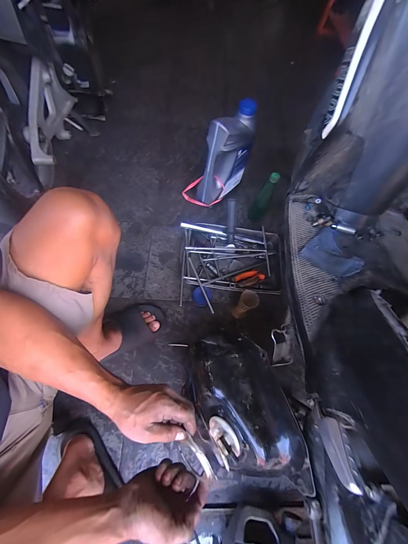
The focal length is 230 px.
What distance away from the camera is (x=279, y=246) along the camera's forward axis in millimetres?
835

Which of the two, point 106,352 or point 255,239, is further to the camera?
point 255,239

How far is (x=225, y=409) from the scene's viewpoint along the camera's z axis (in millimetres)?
414

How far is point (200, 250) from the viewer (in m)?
0.769

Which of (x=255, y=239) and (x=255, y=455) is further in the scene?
(x=255, y=239)

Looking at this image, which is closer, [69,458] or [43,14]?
[69,458]

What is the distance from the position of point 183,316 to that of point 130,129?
943mm

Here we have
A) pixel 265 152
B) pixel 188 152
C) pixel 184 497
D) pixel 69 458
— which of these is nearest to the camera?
pixel 184 497

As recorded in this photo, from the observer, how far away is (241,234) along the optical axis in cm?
84.8

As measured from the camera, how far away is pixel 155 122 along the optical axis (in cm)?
115.4

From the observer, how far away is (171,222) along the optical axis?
880mm

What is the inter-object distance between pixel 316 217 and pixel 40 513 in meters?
0.762

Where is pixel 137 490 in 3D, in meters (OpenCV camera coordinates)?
(-0.102, 0.335, 0.351)

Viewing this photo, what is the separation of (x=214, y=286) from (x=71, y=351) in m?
0.462

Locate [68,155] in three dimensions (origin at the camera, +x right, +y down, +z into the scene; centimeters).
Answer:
(-57.6, -49.8, 97.7)

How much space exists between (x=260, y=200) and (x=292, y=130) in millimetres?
547

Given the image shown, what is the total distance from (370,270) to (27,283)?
27.87 inches

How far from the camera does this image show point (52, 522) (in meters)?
0.295

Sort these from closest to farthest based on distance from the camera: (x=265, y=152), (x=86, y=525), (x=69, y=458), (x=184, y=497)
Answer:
(x=86, y=525) → (x=184, y=497) → (x=69, y=458) → (x=265, y=152)

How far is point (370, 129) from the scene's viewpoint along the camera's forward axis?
0.490m

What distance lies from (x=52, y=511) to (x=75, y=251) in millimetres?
355

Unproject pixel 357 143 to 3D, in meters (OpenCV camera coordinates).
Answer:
(0.350, -0.293, 0.522)

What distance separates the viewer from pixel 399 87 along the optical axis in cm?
43.1
